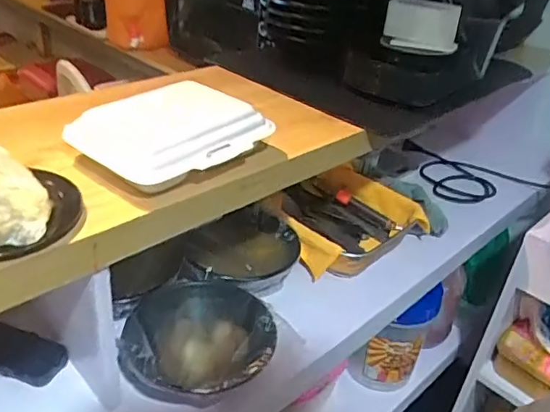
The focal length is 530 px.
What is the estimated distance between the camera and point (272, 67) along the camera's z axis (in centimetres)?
94.4

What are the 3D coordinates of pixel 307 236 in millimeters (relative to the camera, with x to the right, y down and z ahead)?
(48, 45, 787)

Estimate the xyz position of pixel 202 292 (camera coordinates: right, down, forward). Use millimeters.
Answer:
(-91, 109, 659)

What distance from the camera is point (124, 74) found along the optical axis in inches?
67.77

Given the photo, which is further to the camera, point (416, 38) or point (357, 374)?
point (357, 374)

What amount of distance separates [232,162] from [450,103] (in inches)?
18.53

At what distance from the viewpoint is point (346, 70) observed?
0.772 m

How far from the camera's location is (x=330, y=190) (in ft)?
3.169

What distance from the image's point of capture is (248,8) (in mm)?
1177

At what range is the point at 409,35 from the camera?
31.38 inches

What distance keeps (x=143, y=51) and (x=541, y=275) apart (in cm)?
115.6

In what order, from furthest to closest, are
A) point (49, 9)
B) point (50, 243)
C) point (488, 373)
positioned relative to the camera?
1. point (49, 9)
2. point (488, 373)
3. point (50, 243)

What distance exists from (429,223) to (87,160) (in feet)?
1.855

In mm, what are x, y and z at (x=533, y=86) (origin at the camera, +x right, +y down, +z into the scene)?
(566, -262, 1168)

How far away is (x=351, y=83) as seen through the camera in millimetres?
818

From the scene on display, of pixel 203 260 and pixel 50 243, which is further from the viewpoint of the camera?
pixel 203 260

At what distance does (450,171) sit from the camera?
1135mm

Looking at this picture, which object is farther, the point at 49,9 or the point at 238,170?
the point at 49,9

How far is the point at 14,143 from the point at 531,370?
96.5 cm

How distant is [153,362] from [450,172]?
80.3 centimetres

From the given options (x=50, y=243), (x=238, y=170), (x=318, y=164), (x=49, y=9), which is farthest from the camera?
(x=49, y=9)

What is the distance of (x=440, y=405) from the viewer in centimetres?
130.1

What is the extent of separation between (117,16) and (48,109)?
0.952 meters
